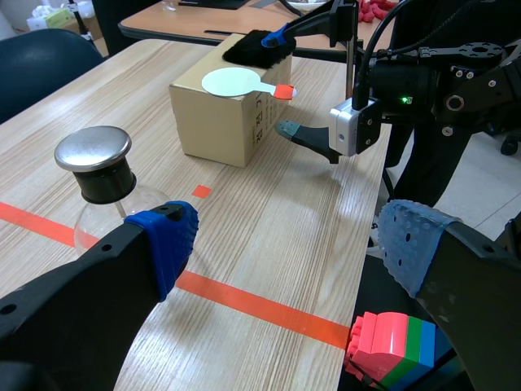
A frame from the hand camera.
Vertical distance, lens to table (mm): 285
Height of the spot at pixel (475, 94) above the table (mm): 148
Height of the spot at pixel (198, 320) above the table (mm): 0
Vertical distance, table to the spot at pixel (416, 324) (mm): 47
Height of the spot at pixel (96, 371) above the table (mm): 199
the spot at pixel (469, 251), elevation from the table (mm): 214
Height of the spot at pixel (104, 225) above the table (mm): 94
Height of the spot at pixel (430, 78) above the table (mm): 152
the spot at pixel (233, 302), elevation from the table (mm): 0
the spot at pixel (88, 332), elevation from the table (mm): 208
